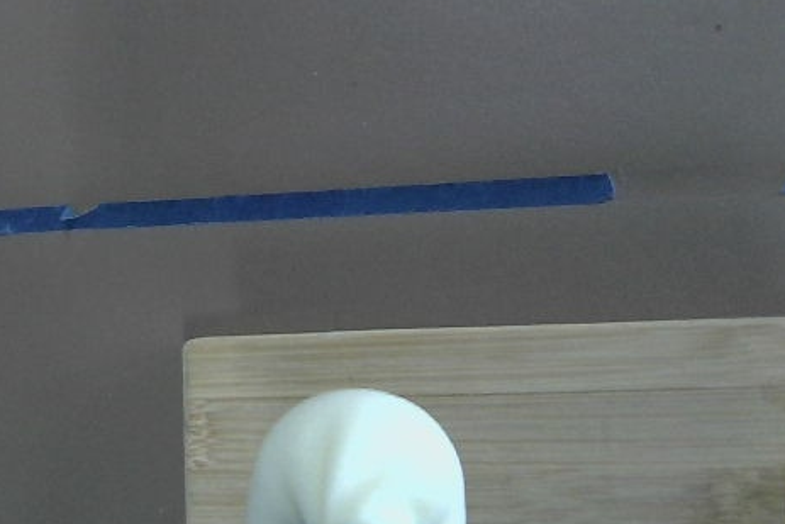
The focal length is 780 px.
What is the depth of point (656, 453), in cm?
23.7
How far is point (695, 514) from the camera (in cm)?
23.3
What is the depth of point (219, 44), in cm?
30.2
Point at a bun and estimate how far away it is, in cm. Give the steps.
Location: (358, 477)
Edge pixels: (251, 479), (463, 479)
Apparent size = 463 - 251 = 212 px
Actual size ≈ 4.1 cm
Depth = focal length × actual size / apparent size = 780 × 4.1 / 212 = 15.1 cm
